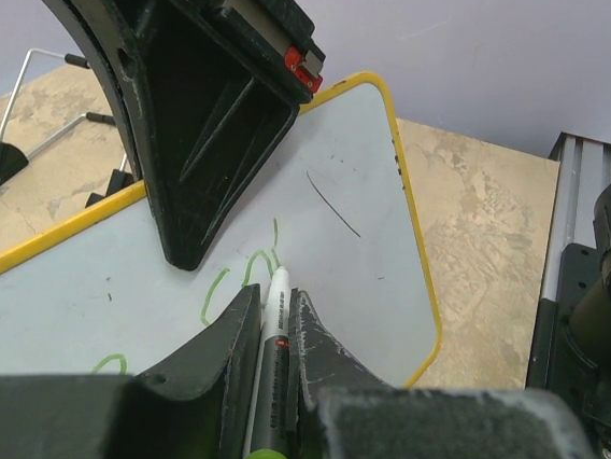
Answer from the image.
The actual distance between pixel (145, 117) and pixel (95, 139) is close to 420 millimeters.
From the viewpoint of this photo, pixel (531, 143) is 533 millimeters away.
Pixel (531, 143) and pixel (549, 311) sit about 276 millimeters from each other.
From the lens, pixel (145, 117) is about 139 millimeters away.
